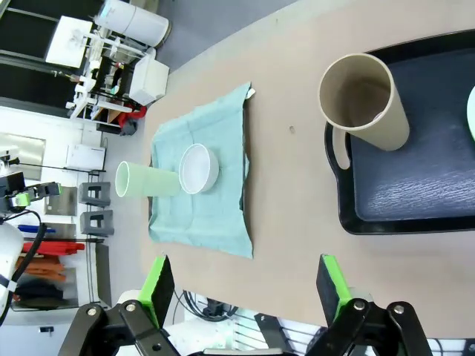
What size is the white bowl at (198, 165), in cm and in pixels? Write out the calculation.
Actual size ≈ 9.8 cm
Edges: (198, 144), (198, 192)
Size in the image = 192 - 144 = 48 px
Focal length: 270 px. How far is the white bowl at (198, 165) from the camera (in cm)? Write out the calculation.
Distance = focal length * actual size / size in the image = 270 * 9.8 / 48 = 55.1 cm
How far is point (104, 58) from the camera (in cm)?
214.1
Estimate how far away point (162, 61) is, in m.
2.109
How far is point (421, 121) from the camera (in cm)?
33.8
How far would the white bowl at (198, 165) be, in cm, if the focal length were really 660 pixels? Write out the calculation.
Distance = focal length * actual size / size in the image = 660 * 9.8 / 48 = 134.8 cm
